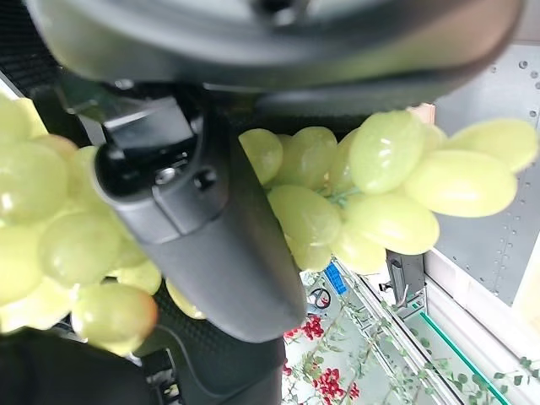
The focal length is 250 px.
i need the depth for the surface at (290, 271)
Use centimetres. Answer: 7.9 centimetres.
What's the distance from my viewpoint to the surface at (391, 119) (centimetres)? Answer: 7.7 centimetres.
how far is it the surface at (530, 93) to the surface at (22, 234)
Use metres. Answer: 0.595 metres.
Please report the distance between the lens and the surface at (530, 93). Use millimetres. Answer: 379 millimetres.
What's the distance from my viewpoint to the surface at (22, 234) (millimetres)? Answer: 85 millimetres.
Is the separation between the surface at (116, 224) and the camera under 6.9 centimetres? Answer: No.
